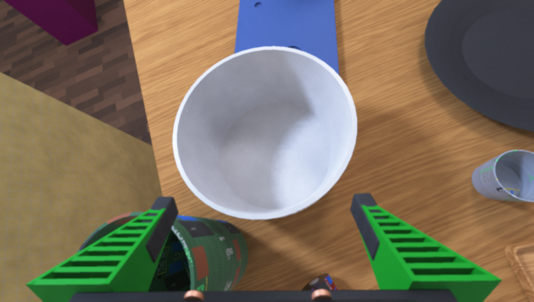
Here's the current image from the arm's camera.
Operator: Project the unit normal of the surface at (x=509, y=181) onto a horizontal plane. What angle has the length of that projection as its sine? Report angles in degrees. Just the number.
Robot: 0
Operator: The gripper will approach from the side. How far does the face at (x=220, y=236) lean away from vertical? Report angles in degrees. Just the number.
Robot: 2
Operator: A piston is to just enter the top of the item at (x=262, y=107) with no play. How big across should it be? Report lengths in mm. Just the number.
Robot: 160
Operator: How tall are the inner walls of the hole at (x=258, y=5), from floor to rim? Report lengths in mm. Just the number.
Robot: 3
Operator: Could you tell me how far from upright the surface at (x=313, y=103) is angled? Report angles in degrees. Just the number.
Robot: 9
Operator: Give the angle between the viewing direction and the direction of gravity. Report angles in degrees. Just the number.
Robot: 20
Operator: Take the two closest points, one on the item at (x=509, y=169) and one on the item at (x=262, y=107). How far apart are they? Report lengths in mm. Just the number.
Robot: 135
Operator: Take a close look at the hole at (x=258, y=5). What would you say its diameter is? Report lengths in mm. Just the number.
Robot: 13
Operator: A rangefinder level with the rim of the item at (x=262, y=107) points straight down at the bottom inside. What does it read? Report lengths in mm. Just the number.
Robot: 90
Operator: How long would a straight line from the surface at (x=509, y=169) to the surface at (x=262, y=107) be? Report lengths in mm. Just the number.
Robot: 282
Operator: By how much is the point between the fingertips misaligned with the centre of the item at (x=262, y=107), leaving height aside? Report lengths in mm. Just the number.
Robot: 79
